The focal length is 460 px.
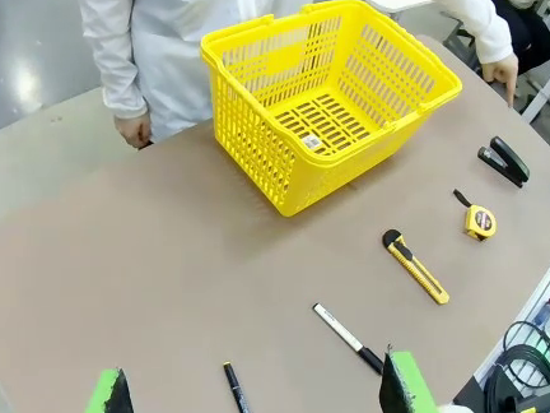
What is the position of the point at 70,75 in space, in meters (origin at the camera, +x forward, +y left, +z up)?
(1.975, 0.951, 0.633)

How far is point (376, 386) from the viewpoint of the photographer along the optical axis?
58.6 cm

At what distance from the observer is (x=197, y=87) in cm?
79.5

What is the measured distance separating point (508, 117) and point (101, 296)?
3.200ft

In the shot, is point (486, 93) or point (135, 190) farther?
point (486, 93)

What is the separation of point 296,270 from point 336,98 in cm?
37.9

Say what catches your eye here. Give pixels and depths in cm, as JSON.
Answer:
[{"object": "pen", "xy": [245, 412], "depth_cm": 52.4}]

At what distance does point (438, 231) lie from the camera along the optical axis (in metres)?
0.760

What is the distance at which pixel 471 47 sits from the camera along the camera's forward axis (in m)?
2.714

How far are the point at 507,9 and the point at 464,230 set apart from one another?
1.820 m

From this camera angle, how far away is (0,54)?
1.969 metres

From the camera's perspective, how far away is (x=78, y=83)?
77.03 inches

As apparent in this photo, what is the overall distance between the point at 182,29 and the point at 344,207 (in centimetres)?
38.3

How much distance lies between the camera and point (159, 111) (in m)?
0.848

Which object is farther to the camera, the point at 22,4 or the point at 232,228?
the point at 22,4

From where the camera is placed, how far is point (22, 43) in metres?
2.039

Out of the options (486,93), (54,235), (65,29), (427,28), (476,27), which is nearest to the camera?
(54,235)

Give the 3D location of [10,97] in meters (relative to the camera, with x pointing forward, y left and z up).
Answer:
(1.828, 1.193, 0.518)
